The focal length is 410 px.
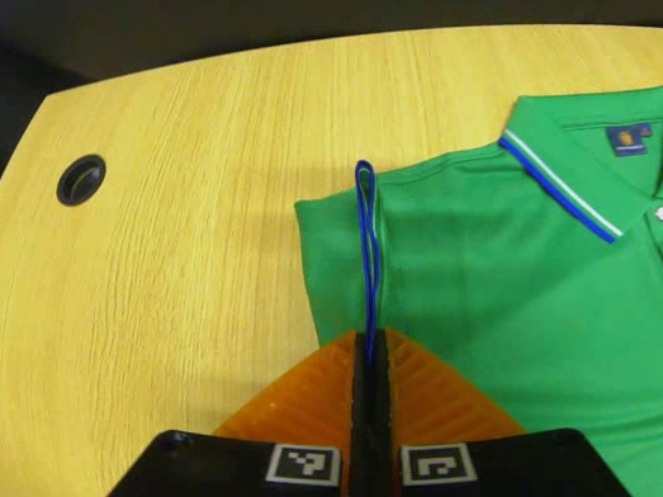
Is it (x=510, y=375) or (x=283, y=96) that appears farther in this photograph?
(x=283, y=96)

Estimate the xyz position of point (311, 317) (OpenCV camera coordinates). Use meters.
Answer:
(-0.012, 0.044, 0.221)

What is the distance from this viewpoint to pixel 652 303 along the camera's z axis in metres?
0.177

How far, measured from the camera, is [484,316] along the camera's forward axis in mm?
199

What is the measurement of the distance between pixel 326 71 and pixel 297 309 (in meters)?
0.212

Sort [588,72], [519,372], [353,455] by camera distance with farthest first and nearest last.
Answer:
1. [588,72]
2. [519,372]
3. [353,455]

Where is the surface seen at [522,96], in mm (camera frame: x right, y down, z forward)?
(136, -119, 246)

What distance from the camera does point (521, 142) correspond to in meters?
0.231

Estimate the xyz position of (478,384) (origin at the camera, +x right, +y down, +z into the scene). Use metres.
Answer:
(0.070, 0.080, 0.184)

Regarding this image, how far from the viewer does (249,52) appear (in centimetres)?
31.9

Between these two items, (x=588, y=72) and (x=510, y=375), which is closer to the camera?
(x=510, y=375)

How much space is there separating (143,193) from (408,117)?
0.669 feet

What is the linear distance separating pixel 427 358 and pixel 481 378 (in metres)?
0.074

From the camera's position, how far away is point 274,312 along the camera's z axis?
0.225 meters

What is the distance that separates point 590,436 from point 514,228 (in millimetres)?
144

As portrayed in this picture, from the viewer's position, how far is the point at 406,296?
0.214 m

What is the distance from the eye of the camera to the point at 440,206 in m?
0.233

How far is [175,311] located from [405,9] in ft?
1.006

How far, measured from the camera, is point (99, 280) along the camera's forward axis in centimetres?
25.2

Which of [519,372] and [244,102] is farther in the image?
[244,102]

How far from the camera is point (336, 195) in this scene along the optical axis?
0.802 feet

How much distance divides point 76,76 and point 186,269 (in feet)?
0.958

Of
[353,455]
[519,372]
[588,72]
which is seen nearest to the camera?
[353,455]
